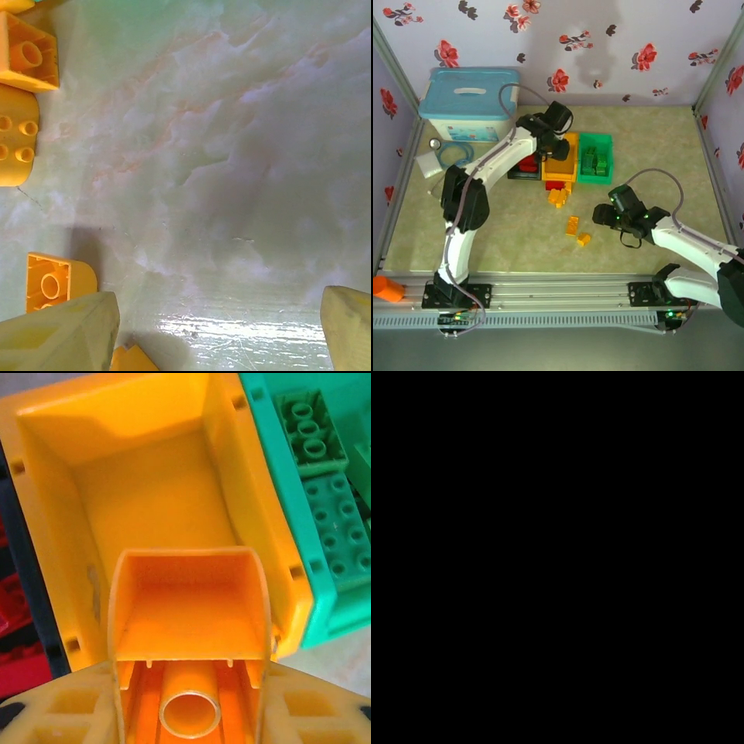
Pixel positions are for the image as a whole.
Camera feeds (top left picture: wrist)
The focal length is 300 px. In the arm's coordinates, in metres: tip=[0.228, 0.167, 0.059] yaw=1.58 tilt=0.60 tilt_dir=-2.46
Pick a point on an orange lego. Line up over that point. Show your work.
Orange lego: at (51, 280)
Spot straight below the gripper: (260, 268)
Error right in the image ≈ -0.107 m
Error up in the image ≈ -0.009 m
Image right, in the arm's axes = (cos(yaw), sin(yaw)) = (cos(1.58), sin(1.58)) = (-0.009, 1.000)
Image up, in the arm's axes = (-sin(yaw), cos(yaw)) = (-1.000, -0.009)
Move = error right × image right + error up × image up = -0.107 × (-0.009, 1.000) + (-0.009) × (-1.000, -0.009) = (0.010, -0.107) m
Goal = tip + move = (0.228, 0.167) + (0.010, -0.107) = (0.238, 0.060) m
Length of the move = √(0.010² + (-0.107)²) = 0.107 m
Lined up before the move (within 0.02 m)? 0.107 ≥ 0.02, so no
